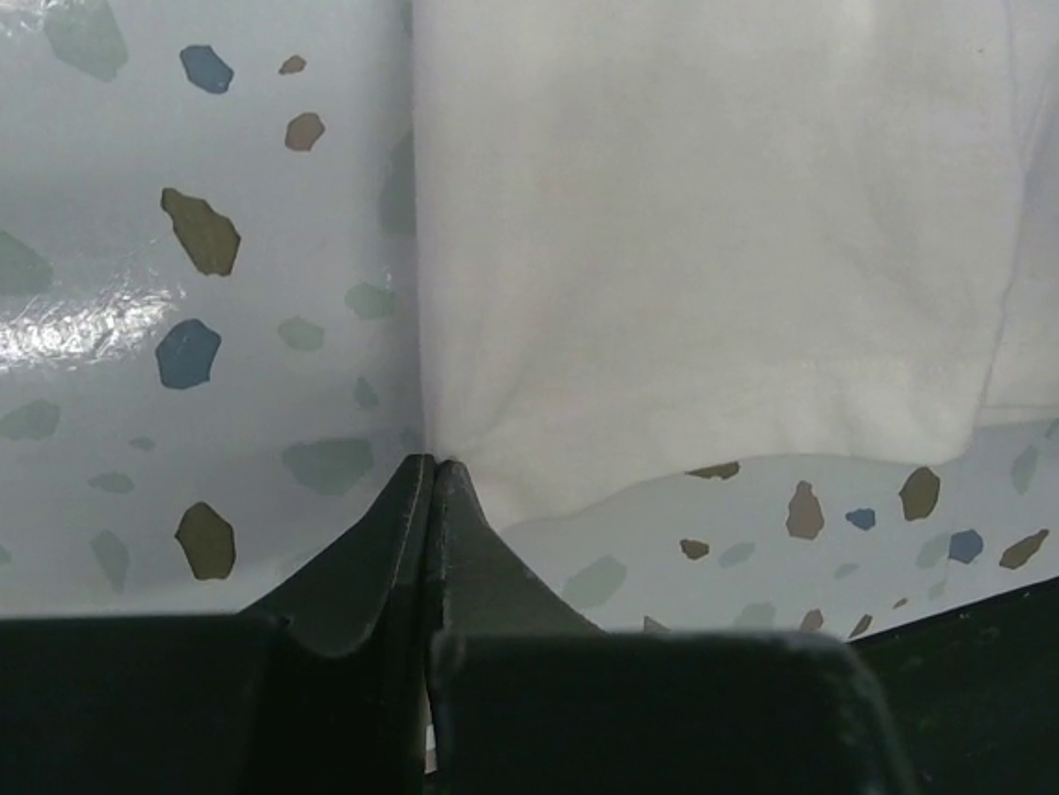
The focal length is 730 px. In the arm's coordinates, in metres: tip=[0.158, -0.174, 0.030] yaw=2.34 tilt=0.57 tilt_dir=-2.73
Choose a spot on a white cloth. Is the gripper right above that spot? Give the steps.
White cloth: at (721, 142)
Where the gripper would land: (417, 430)
Offset right in the picture ~ 0.072 m
Offset up in the picture ~ 0.066 m
Picture right, in the arm's axes = (cos(yaw), sin(yaw)) = (cos(2.34), sin(2.34)) = (-0.696, 0.718)
Picture up, in the arm's axes = (-sin(yaw), cos(yaw)) = (-0.718, -0.696)
Move = offset right * picture right + offset up * picture up = 0.072 * (-0.696, 0.718) + 0.066 * (-0.718, -0.696) = (-0.097, 0.006) m
Goal = tip + move = (0.158, -0.174) + (-0.097, 0.006) = (0.061, -0.168) m
Distance to move = sqrt((-0.097)**2 + 0.006**2) = 0.097 m
Lined up (within 0.02 m)? 0.097 >= 0.02, so no
